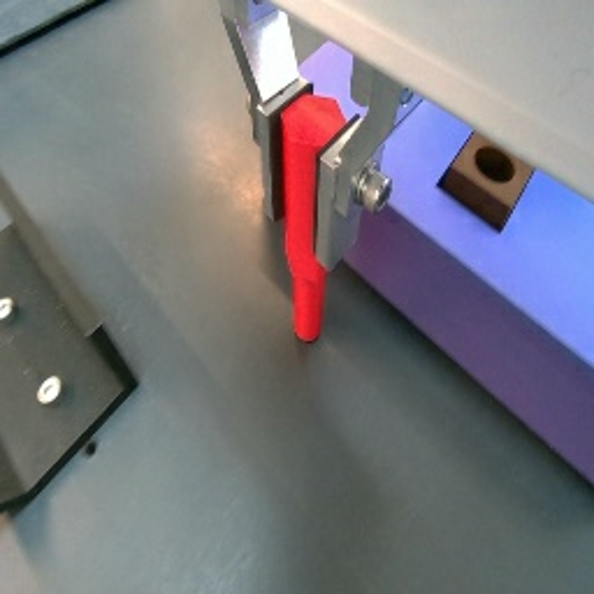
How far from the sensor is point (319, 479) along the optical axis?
0.170 meters

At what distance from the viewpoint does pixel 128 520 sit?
16.0cm

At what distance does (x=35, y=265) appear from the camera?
0.207m

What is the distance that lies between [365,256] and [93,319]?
136 millimetres

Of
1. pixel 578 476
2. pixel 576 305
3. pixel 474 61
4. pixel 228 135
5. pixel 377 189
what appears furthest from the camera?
pixel 228 135

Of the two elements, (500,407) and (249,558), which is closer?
(249,558)

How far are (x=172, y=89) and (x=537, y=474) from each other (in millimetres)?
306

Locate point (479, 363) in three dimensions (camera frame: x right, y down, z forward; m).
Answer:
(0.095, 0.025, 0.180)

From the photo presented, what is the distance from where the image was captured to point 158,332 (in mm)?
199

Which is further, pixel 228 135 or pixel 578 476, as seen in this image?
pixel 228 135

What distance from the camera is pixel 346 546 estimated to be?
0.159 metres

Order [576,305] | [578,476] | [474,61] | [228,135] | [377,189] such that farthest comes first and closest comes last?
1. [228,135]
2. [578,476]
3. [576,305]
4. [377,189]
5. [474,61]

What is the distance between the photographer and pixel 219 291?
0.211 m

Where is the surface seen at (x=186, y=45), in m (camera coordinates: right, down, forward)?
(-0.090, -0.164, 0.312)

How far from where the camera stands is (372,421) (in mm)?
182

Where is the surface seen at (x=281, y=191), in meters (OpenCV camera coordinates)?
(-0.003, -0.033, 0.149)

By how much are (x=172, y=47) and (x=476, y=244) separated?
0.909 feet

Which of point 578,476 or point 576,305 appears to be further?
point 578,476

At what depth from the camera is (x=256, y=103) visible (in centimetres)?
13.6

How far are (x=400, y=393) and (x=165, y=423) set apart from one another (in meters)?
0.120

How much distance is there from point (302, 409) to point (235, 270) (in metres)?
0.075

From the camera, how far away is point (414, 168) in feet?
0.591
